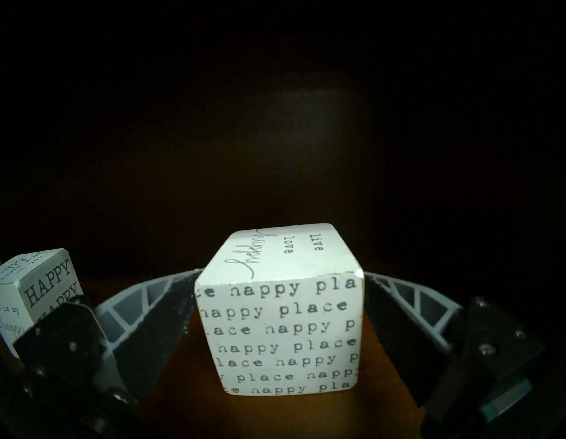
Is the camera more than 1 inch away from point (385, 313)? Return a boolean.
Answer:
true
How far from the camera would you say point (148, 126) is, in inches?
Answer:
10.6 inches
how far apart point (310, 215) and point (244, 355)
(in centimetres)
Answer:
22.0 centimetres
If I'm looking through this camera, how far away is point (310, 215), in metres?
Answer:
0.297 metres
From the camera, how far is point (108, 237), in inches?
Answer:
12.0 inches
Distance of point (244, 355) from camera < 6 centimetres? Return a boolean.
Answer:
false
